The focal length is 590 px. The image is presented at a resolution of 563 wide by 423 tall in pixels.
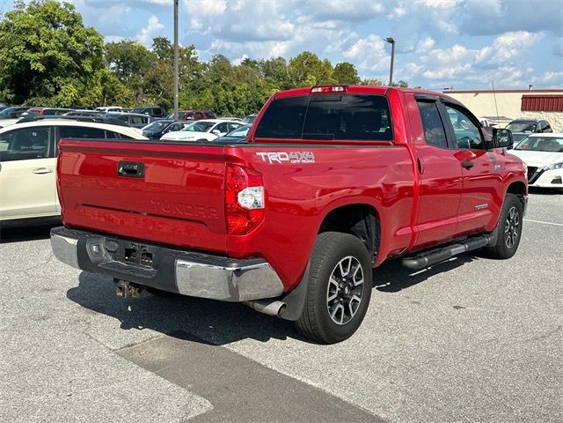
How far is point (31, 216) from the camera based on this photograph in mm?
7883

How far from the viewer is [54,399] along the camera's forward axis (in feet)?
11.9

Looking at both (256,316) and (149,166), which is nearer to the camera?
(149,166)

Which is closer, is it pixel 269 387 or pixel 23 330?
pixel 269 387

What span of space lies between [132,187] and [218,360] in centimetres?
138

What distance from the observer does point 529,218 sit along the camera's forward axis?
35.7ft

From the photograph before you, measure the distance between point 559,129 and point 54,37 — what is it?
133 ft

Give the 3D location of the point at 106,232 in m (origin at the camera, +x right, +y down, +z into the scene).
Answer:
(-1.33, 0.16, 4.49)

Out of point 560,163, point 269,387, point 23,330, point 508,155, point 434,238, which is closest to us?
point 269,387

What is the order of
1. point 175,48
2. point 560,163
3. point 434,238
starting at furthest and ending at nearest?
point 175,48, point 560,163, point 434,238

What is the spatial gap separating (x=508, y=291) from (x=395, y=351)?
224 centimetres

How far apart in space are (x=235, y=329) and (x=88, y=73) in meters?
46.1

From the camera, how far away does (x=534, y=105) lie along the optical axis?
5106 centimetres

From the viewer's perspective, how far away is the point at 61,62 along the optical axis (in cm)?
4412

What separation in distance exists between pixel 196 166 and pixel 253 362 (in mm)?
1468

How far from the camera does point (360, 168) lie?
454cm

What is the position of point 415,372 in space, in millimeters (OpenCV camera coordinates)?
(928, 1111, 4094)

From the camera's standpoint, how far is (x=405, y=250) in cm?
537

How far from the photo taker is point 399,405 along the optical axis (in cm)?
362

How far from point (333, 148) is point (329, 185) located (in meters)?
0.31

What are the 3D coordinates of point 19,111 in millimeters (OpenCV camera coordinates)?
(-13992, -5338, 31641)

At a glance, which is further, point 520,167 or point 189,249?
point 520,167

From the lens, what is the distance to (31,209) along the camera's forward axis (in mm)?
7863
